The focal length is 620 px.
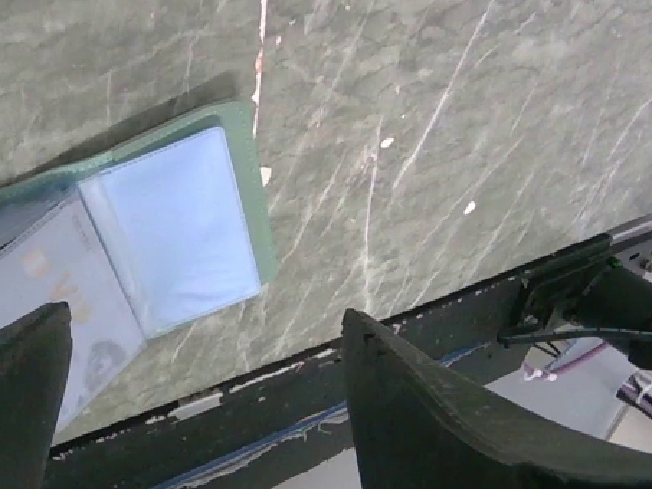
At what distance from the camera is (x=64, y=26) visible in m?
0.200

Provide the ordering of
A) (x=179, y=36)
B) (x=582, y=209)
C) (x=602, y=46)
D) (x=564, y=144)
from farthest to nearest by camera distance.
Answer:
(x=582, y=209) > (x=564, y=144) > (x=602, y=46) > (x=179, y=36)

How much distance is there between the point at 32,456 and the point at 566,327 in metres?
0.542

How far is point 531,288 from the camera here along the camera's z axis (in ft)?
1.718

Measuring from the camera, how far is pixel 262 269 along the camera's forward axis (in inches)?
11.64

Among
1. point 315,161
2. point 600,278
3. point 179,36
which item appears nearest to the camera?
point 179,36

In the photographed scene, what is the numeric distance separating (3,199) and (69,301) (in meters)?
0.046

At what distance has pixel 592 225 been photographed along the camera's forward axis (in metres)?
0.551

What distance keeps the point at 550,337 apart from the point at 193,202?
0.408m

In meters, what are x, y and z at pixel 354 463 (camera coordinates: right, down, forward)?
(0.021, 0.176, 0.507)

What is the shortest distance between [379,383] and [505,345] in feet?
1.552

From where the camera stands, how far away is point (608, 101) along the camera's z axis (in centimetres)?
45.6

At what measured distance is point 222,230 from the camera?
26.8cm

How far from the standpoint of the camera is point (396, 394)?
10.4 centimetres

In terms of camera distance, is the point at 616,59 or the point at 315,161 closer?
the point at 315,161

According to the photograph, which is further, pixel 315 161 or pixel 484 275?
pixel 484 275

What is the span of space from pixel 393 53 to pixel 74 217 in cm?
17.1

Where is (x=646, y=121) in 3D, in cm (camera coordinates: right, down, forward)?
(23.8, -9.3, 50.8)

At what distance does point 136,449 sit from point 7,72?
0.224 meters

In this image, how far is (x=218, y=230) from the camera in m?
0.267

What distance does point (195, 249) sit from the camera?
0.268 meters

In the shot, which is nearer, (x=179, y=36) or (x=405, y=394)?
(x=405, y=394)

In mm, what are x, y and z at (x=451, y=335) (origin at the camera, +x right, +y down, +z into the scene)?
(93, 70, 496)
